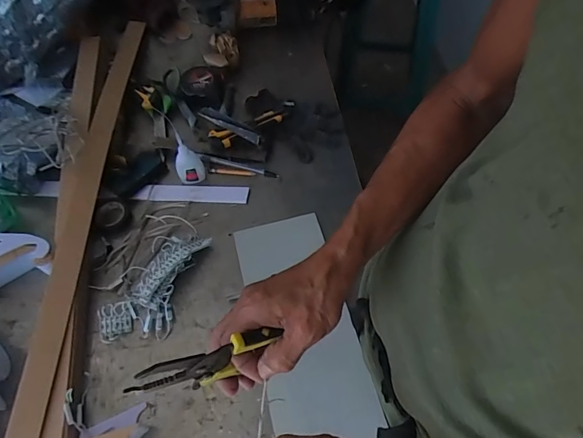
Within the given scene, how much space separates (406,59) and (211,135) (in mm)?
1479

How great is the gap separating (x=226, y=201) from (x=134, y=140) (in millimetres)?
218

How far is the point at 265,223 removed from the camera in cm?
67.0

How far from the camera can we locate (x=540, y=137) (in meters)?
0.221

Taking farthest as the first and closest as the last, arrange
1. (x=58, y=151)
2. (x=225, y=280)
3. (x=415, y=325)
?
(x=58, y=151), (x=225, y=280), (x=415, y=325)

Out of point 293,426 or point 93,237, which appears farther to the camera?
point 93,237

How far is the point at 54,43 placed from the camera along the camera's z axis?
852 millimetres

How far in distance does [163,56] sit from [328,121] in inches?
16.65

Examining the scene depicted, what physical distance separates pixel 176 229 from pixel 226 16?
1.643 feet

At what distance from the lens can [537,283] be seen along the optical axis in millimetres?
242

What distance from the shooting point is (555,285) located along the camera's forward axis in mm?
227

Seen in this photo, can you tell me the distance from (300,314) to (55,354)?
420 millimetres

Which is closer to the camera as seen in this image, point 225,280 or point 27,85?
point 225,280

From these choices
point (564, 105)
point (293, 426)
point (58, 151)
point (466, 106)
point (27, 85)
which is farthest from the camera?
point (27, 85)

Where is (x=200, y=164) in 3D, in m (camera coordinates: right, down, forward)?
(-0.157, -0.094, 0.702)

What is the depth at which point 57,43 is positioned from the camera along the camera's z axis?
34.21 inches

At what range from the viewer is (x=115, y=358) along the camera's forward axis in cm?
57.1

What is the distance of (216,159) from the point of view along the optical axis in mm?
732

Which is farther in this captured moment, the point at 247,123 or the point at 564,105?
the point at 247,123

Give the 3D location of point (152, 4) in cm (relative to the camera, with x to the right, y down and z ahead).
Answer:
(-32.0, -49.4, 94.1)

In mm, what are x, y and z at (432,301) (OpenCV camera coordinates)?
(110, 64, 318)

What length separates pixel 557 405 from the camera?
24.8 centimetres

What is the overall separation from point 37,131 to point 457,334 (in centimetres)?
75.3
